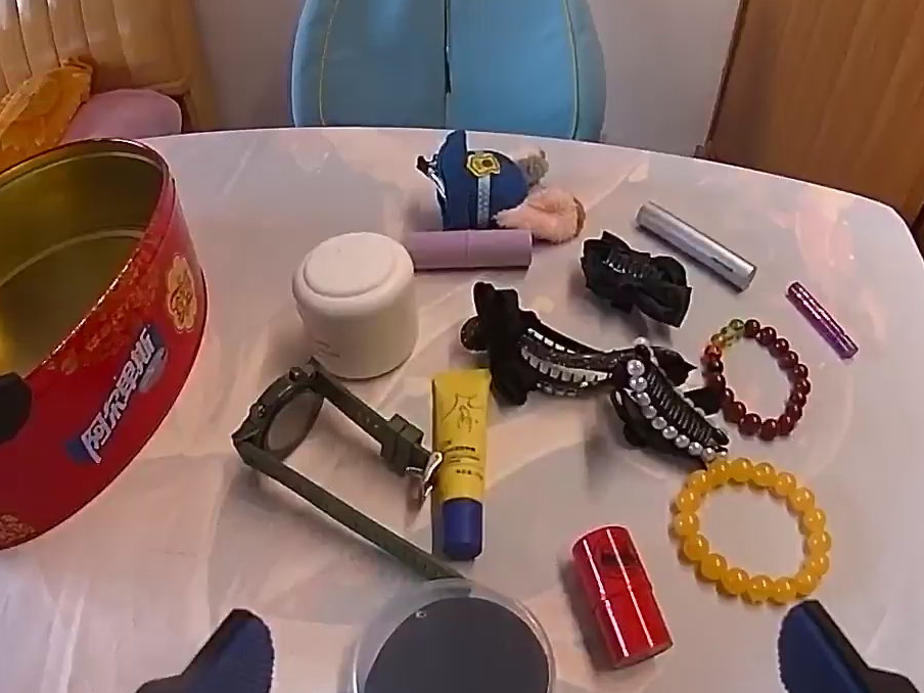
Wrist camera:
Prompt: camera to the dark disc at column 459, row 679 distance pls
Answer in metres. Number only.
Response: 0.218

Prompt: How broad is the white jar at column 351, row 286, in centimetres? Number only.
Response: 5.5

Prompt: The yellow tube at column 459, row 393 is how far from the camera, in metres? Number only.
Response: 0.298

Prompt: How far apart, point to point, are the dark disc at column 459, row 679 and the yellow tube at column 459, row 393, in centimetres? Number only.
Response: 13.7

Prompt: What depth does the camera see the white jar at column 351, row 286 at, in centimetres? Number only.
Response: 27.0

